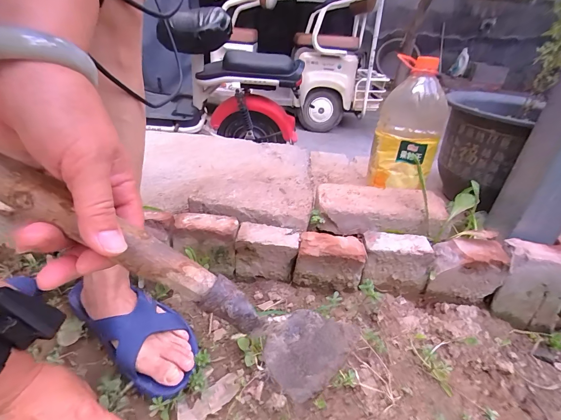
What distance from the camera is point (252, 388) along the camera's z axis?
434mm

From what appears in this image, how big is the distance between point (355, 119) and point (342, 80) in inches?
12.94

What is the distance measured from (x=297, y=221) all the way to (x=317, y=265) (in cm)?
9.0

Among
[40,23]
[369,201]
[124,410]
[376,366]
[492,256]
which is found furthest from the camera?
[369,201]

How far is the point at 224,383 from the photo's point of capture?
434 millimetres

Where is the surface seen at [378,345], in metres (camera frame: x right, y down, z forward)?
(0.146, 0.202, 0.449)

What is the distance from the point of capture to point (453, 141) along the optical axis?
680 mm

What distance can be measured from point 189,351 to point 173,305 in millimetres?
114

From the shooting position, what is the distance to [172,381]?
40.3cm

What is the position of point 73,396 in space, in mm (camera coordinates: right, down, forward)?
(-221, 199, 323)

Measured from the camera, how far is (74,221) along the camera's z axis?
0.185m

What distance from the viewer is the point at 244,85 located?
132.4 cm

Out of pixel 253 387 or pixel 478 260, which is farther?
pixel 478 260

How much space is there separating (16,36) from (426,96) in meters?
0.603

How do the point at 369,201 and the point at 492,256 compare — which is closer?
the point at 492,256

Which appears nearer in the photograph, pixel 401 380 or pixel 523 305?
pixel 401 380

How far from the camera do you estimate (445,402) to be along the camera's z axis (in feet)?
1.306

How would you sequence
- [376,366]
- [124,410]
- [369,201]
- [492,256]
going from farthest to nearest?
[369,201] > [492,256] > [376,366] > [124,410]

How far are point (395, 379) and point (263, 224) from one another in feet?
1.036

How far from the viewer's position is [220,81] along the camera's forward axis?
136.3 centimetres

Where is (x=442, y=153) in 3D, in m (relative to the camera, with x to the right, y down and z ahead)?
(0.392, -0.137, 0.729)

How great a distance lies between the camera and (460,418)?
0.382m

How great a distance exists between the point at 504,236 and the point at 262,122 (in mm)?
1171
